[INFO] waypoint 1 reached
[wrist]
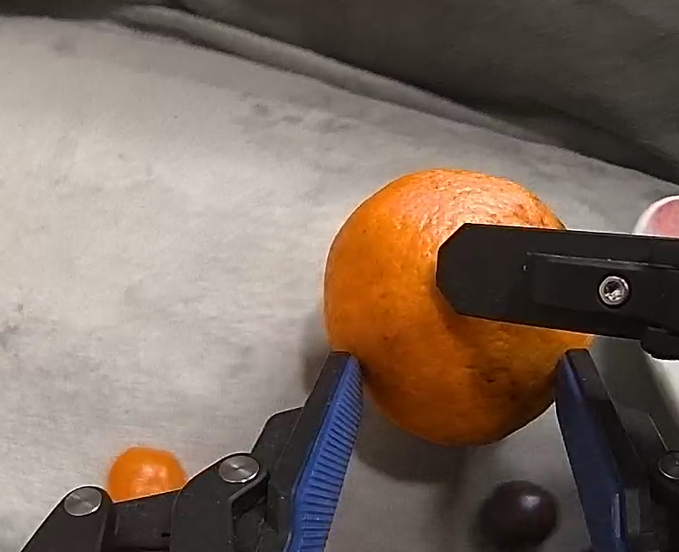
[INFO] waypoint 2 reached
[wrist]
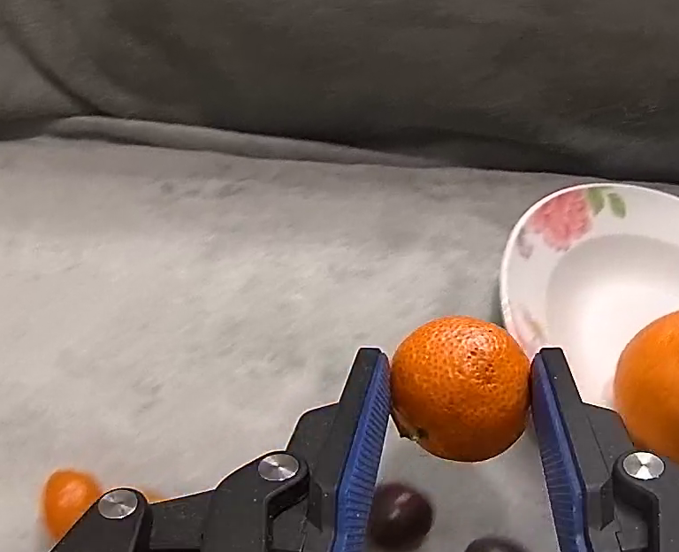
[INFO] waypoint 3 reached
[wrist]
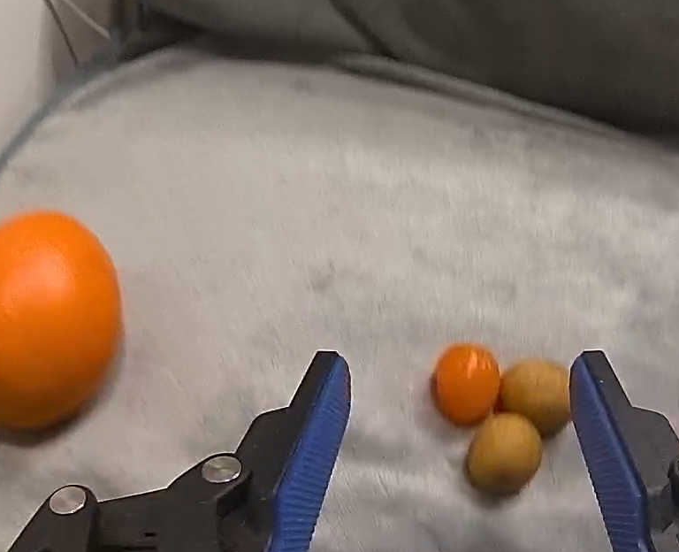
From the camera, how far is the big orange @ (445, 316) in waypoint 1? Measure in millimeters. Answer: The big orange @ (445, 316) in waypoint 1 sits about 114 millimetres away.
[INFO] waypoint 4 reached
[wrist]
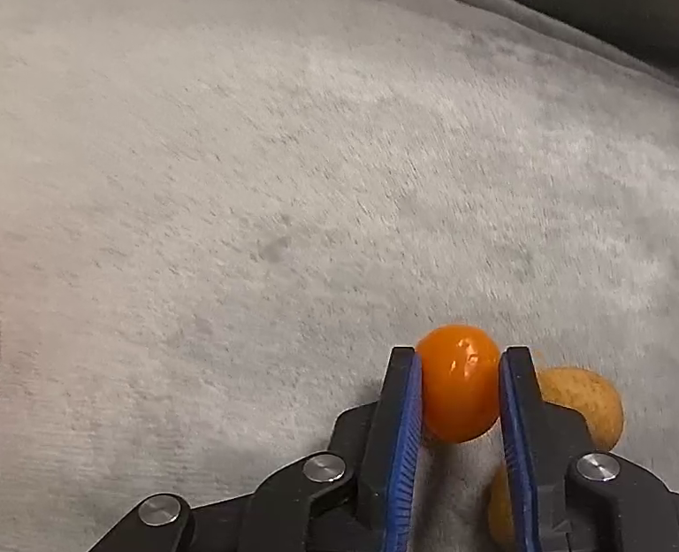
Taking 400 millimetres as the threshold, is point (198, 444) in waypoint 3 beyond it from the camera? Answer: No.
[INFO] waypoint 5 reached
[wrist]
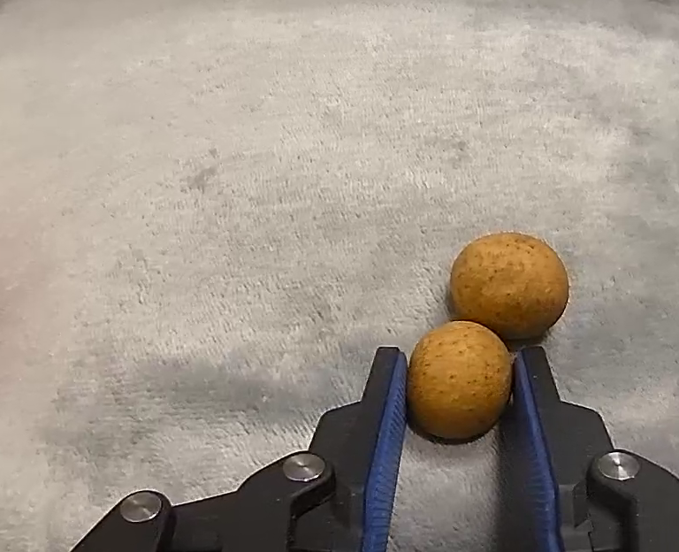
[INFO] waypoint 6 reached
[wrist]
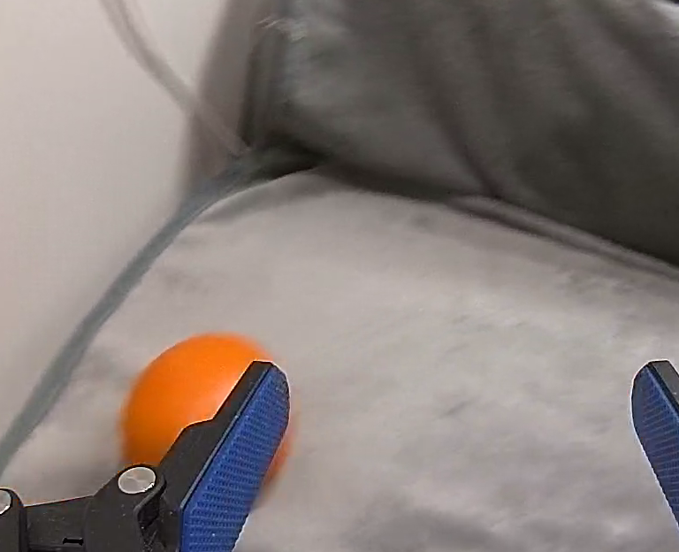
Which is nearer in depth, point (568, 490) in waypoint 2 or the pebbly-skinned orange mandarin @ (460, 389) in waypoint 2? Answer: Looks like point (568, 490) in waypoint 2.
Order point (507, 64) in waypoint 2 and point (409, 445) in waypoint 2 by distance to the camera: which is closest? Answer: I'd say point (409, 445) in waypoint 2.
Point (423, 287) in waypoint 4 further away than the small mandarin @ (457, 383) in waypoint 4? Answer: Yes.
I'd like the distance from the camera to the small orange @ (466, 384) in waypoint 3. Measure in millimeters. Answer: Its depth is about 181 millimetres.
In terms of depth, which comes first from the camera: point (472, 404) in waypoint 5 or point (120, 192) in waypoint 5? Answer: The closer one is point (472, 404) in waypoint 5.
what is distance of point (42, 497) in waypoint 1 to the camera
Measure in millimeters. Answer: About 129 millimetres.
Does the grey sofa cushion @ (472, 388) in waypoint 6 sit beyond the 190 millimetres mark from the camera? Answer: Yes.
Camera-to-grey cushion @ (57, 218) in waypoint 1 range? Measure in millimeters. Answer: 180 millimetres, roughly.
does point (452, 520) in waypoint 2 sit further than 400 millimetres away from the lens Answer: No.
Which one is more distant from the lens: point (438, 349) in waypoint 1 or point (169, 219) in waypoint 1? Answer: Looks like point (169, 219) in waypoint 1.
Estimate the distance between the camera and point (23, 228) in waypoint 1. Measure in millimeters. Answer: About 174 millimetres from the camera.
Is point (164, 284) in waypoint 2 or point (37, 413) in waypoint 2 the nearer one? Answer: The closer one is point (37, 413) in waypoint 2.
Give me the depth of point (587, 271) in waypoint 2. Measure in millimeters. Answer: About 245 millimetres from the camera.
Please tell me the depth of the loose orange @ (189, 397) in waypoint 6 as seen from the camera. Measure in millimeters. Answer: Somewhere near 186 millimetres.
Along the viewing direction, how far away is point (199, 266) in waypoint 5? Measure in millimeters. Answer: The depth is 143 millimetres.
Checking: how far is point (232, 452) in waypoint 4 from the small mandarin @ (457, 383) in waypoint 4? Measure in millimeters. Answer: They're about 56 millimetres apart.
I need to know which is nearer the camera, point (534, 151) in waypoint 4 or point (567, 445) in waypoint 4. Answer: Point (567, 445) in waypoint 4 is nearer.
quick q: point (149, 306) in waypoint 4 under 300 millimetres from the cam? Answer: Yes.
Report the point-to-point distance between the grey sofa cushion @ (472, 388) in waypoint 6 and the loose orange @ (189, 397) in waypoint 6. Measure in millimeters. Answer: Straight line: 144 millimetres.
